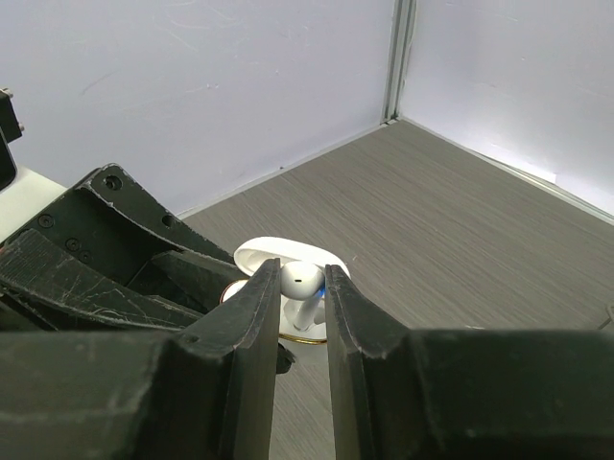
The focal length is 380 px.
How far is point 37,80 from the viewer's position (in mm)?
465

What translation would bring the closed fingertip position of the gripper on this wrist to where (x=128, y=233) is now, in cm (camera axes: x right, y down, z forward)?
(-8.7, -1.6, 3.7)

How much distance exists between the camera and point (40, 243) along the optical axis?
0.151 metres

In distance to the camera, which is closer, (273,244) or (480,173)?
(273,244)

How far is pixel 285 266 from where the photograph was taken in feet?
0.476

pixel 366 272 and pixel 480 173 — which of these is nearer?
pixel 366 272

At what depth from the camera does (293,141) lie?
776 mm

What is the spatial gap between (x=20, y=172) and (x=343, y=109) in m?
0.714

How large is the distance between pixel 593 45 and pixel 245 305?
69.9 centimetres

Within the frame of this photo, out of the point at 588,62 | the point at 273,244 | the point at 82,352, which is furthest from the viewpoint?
the point at 588,62

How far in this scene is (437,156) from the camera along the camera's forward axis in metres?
0.740

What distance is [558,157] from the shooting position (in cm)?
66.4

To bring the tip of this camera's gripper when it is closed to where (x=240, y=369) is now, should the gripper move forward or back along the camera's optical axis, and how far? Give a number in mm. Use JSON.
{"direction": "back", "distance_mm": 88}

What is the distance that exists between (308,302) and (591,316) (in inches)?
19.36

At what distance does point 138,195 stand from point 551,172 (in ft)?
2.410

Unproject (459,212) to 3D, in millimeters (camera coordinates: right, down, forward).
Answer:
(250, -29, 622)

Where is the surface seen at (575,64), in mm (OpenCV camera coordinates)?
(418, -259, 582)

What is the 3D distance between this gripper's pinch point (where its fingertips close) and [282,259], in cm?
1.4

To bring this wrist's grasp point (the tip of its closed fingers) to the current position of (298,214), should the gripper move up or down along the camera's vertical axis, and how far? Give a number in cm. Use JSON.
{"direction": "up", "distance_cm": 4.3}

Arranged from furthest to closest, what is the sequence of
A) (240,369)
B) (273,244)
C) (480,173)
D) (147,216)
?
(480,173) > (147,216) > (273,244) > (240,369)

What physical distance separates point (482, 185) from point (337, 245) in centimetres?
30.4

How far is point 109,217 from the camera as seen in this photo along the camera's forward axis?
0.594 ft

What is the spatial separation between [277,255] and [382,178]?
1.849 feet

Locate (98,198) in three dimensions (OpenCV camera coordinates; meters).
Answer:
(-0.098, -0.014, 0.175)

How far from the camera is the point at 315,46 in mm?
683

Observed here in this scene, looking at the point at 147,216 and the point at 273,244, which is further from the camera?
the point at 147,216

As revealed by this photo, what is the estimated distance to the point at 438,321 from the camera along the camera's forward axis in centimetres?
47.5
